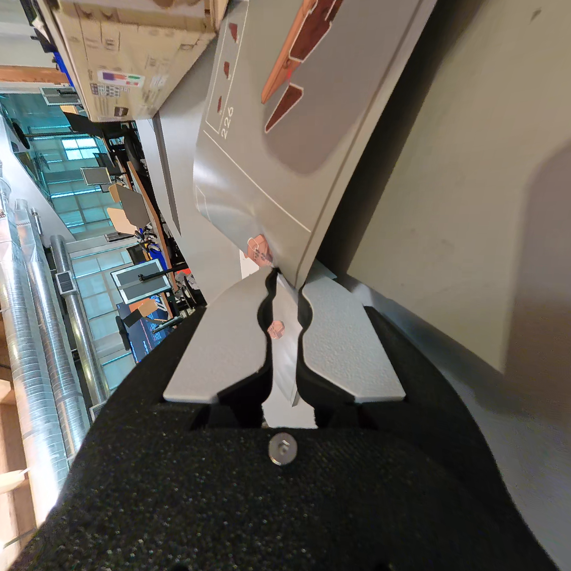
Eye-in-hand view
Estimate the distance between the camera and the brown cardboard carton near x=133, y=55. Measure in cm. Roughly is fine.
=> About 15 cm.
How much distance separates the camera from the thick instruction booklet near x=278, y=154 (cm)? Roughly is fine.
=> About 11 cm.
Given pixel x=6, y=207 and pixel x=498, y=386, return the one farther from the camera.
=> Pixel x=6, y=207.
